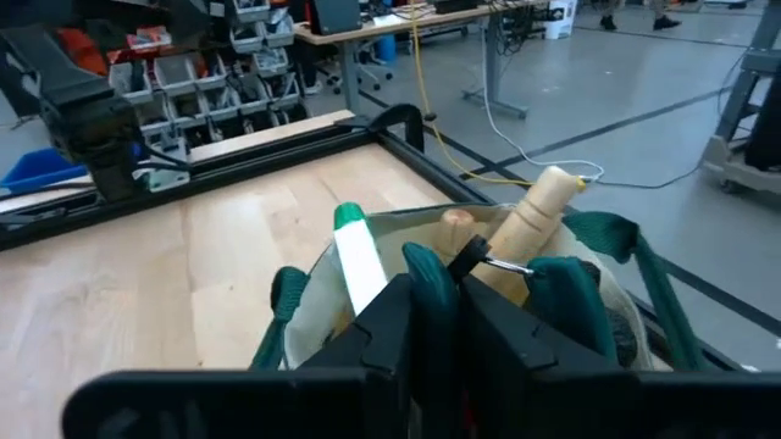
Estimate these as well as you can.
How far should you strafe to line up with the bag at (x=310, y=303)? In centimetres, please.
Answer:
Left by 4.0 cm.
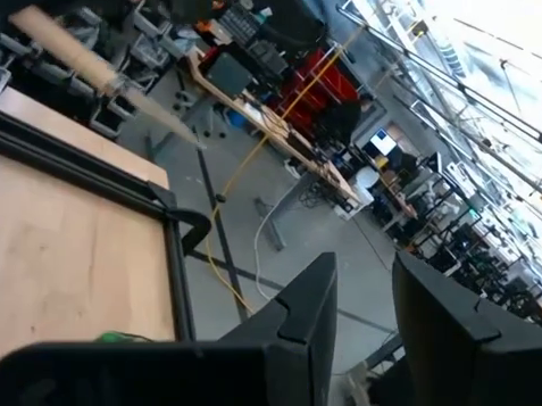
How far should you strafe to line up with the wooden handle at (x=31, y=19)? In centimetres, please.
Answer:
Left by 20.9 cm.
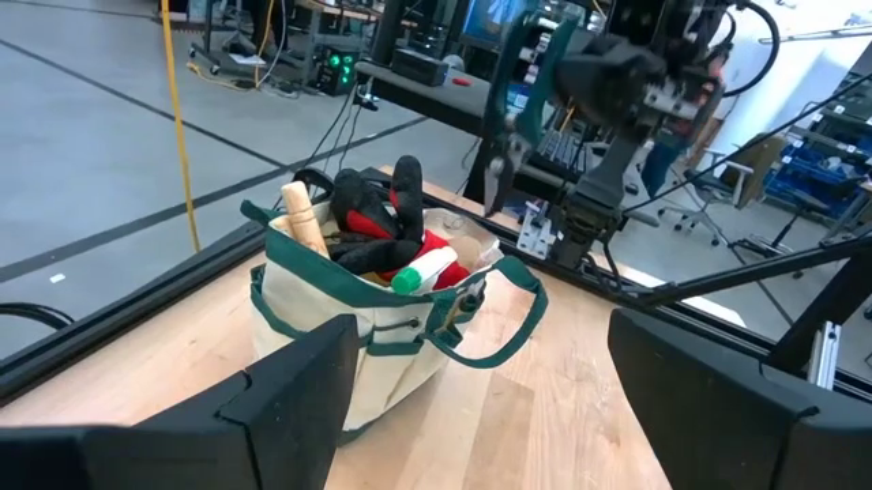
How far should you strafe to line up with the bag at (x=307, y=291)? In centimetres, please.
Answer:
Left by 8.8 cm.
